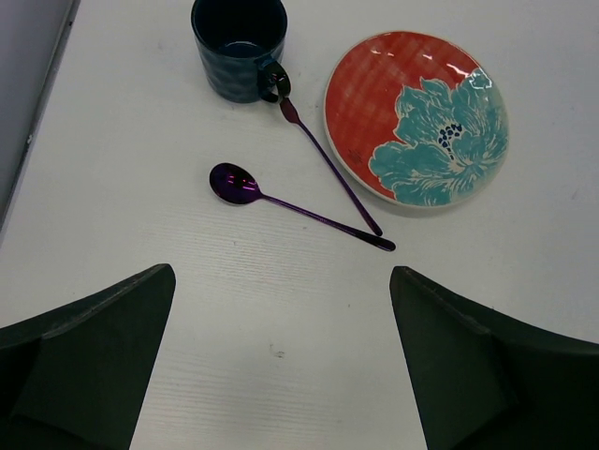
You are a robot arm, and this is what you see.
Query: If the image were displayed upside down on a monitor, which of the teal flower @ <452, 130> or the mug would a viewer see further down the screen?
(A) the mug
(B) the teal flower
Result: (A)
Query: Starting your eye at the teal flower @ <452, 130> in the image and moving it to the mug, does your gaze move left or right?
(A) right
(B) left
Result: (B)
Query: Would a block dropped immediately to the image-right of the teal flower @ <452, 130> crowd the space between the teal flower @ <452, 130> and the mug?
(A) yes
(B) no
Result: (B)
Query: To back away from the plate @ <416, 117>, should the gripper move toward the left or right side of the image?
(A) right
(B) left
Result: (B)
